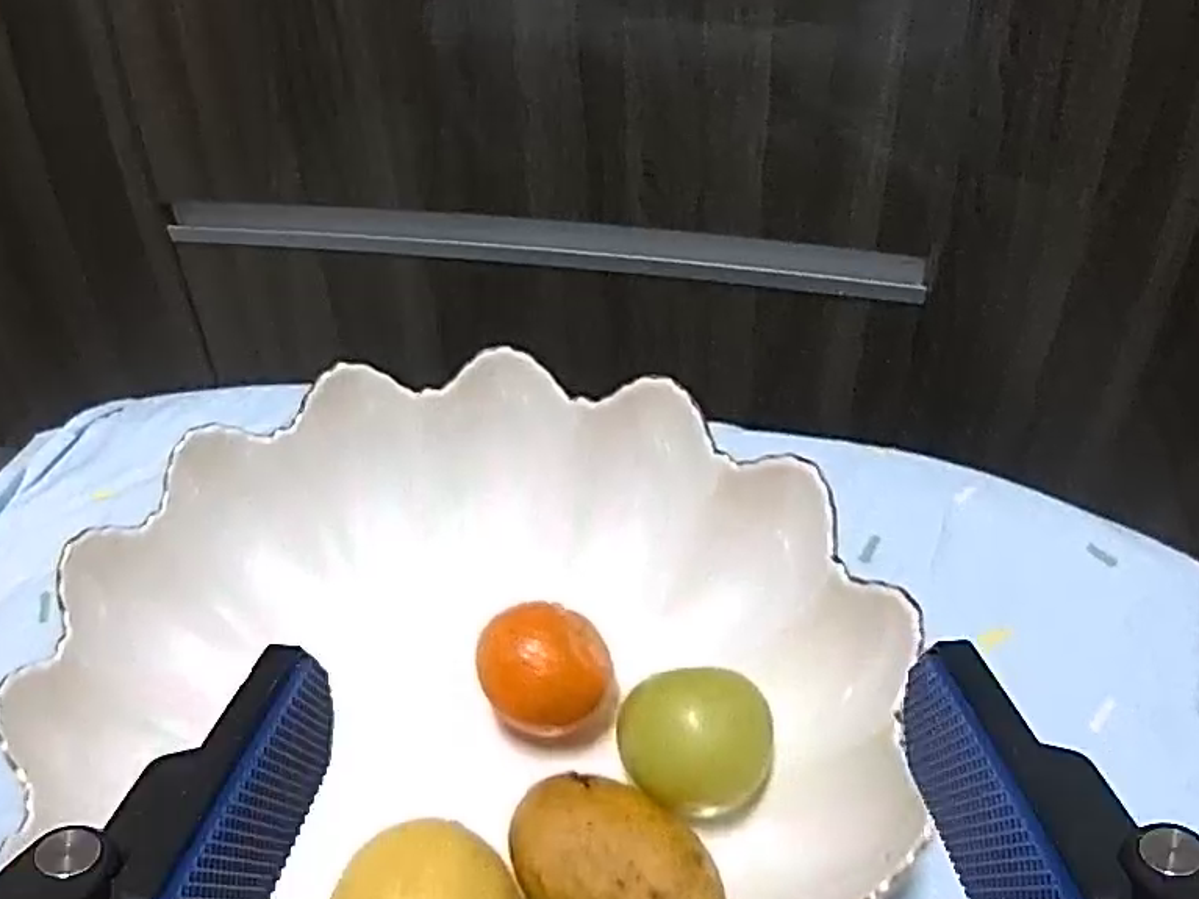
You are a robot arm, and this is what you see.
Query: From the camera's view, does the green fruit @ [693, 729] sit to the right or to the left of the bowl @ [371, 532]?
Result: Right.
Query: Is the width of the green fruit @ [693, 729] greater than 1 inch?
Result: Yes.
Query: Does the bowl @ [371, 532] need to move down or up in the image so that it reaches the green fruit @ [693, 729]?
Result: Down.
